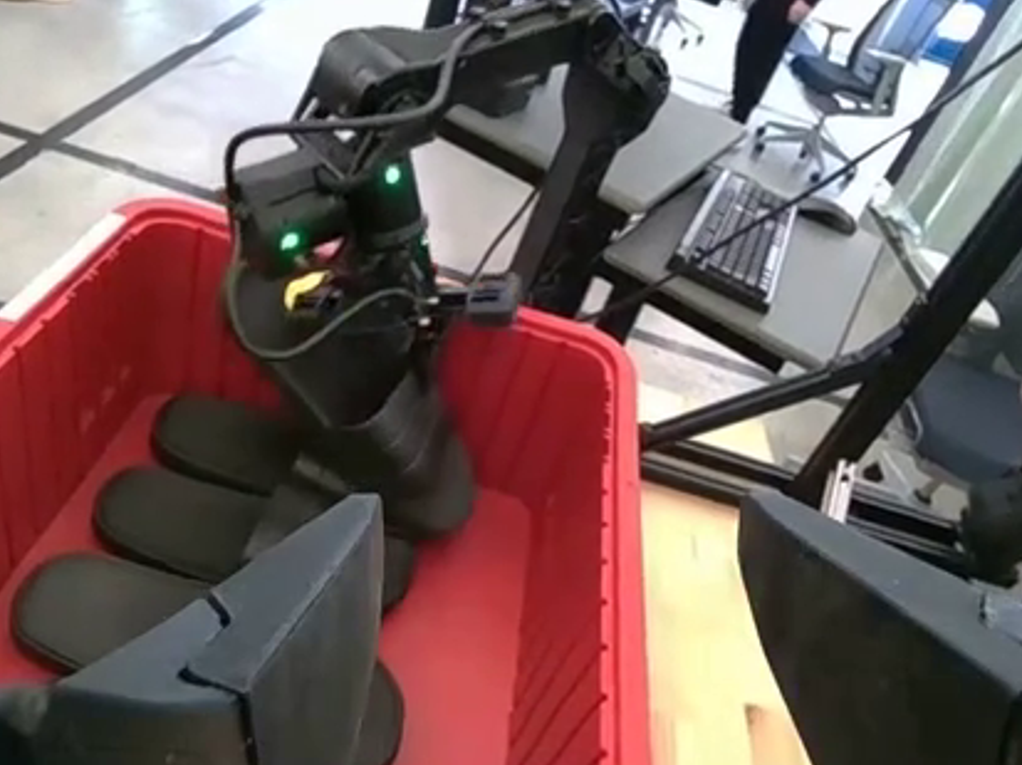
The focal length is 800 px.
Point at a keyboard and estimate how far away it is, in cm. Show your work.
Pixel: (738, 271)
Edges: (696, 218), (782, 262)
Size in pixels = √((782 − 696)² + (262 − 218)²) = 97 px
Real size ≈ 15.1 cm
Depth = focal length × real size ÷ size in pixels = 800 × 15.1 ÷ 97 = 124.5 cm
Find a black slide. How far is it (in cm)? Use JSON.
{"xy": [95, 597], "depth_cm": 55.3}
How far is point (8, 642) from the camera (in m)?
0.541
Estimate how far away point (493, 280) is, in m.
0.617
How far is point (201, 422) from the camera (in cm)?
71.9
